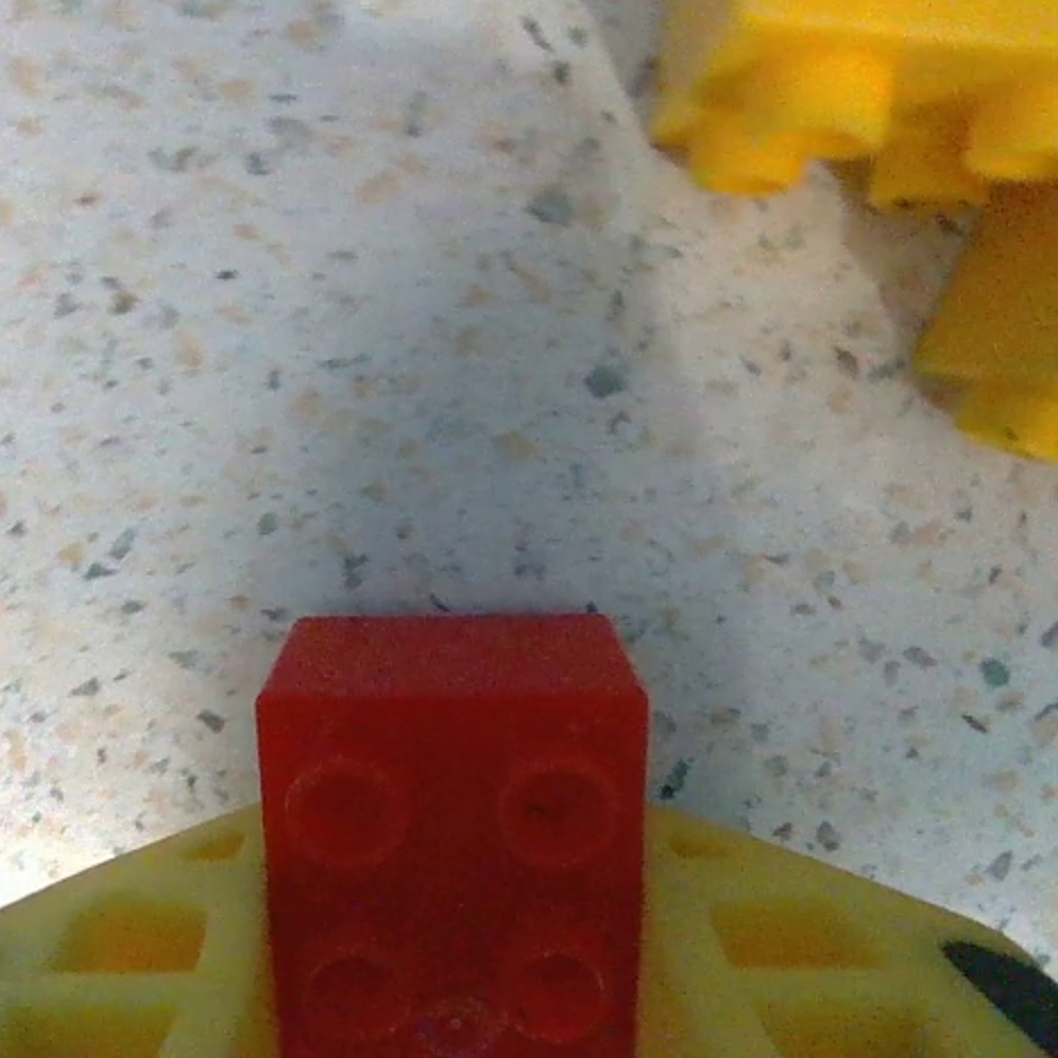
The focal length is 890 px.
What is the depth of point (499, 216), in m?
0.09
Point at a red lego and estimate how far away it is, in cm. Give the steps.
Location: (454, 757)
Endpoints: (266, 835), (640, 835)
Span in the image = 640 - 266 = 374 px
Physical span: about 3.0 cm
Distance = focal length * physical span / span in the image = 890 * 3.0 / 374 = 7.1 cm
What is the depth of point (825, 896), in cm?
6.9
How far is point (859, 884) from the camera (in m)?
0.07
